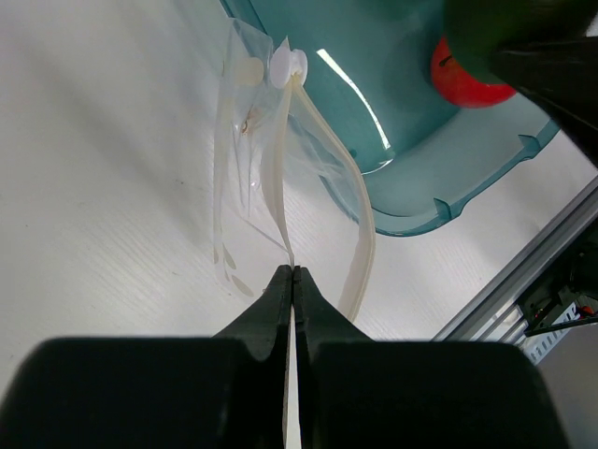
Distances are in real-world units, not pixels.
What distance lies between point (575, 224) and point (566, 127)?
1.289ft

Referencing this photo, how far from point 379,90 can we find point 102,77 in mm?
225

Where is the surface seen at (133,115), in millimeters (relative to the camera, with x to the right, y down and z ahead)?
(-124, -83, 268)

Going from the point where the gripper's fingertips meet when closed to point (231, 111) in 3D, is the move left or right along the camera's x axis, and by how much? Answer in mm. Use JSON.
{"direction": "left", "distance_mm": 52}

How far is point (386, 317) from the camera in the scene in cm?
39.5

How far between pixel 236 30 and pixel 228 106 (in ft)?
0.183

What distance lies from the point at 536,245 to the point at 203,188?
0.407 meters

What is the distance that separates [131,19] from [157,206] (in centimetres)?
13.4

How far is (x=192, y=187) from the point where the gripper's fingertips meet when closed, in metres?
0.177

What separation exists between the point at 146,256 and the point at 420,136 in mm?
274

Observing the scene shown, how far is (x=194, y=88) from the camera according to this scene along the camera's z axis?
278 mm

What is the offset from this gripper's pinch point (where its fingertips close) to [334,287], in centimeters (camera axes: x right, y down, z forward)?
(3.6, 4.0, 21.4)

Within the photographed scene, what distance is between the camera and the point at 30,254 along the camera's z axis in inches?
10.50

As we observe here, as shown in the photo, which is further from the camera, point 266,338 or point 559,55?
point 559,55

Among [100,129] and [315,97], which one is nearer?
[100,129]

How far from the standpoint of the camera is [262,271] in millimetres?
333

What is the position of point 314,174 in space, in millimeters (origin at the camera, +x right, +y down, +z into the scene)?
(12, -48, 325)

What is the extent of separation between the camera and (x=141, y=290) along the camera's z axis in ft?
0.986

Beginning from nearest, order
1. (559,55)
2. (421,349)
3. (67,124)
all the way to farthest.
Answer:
(421,349)
(559,55)
(67,124)

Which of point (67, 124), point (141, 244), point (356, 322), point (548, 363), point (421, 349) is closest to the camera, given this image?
point (421, 349)

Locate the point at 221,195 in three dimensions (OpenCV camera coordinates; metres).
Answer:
(-0.065, -0.027, 0.302)

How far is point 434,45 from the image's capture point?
33.5 centimetres

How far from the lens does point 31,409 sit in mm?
29

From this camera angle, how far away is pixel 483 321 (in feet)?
1.469

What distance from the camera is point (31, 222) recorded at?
0.262 meters

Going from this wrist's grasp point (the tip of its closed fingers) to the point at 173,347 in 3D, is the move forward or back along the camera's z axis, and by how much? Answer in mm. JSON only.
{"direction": "back", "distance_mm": 117}
